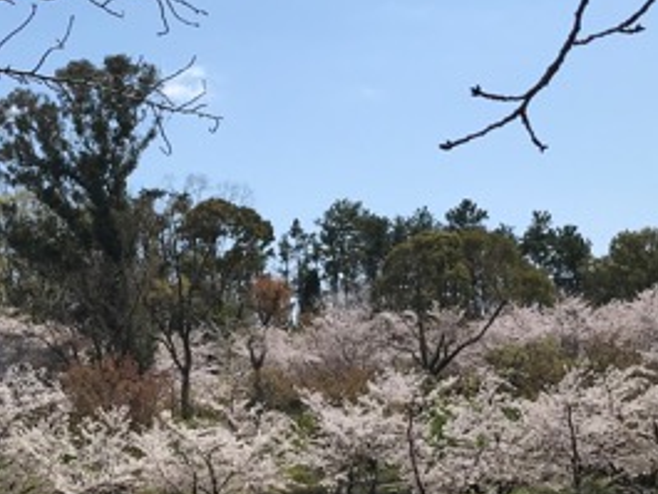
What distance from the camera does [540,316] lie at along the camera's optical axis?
50021 mm

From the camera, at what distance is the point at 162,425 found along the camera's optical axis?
109 feet

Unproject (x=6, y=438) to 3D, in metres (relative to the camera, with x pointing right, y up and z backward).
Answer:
(-9.19, -5.48, -28.78)

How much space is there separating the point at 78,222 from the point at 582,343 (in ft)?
72.3

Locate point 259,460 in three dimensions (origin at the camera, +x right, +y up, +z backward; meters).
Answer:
(-1.95, -5.95, -29.02)

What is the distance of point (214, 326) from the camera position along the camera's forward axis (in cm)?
4535

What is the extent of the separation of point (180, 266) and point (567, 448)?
738 inches

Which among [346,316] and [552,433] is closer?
[552,433]

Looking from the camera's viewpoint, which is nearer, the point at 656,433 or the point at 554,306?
the point at 656,433

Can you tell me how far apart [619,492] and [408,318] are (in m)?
13.7

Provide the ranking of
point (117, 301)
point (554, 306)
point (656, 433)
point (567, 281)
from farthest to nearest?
point (567, 281) → point (554, 306) → point (117, 301) → point (656, 433)

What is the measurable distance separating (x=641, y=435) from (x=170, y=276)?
68.6 ft

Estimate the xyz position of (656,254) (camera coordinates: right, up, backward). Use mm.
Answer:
(15403, -431, -53440)

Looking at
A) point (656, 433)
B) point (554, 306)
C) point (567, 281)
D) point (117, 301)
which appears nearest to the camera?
point (656, 433)

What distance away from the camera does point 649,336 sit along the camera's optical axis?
4550cm

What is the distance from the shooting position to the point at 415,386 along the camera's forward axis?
1215 inches

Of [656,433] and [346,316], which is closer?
[656,433]

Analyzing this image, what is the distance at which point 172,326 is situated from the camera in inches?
1734

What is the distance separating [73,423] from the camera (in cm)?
3235

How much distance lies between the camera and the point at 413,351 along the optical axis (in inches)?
1724

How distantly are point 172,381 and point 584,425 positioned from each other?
17634 millimetres

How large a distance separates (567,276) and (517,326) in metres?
22.6

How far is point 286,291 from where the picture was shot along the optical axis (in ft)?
188
